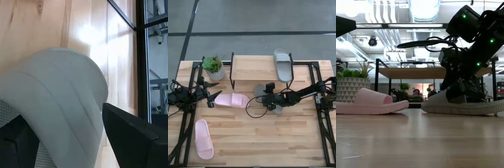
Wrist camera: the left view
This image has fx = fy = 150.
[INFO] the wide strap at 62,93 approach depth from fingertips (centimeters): 2.1
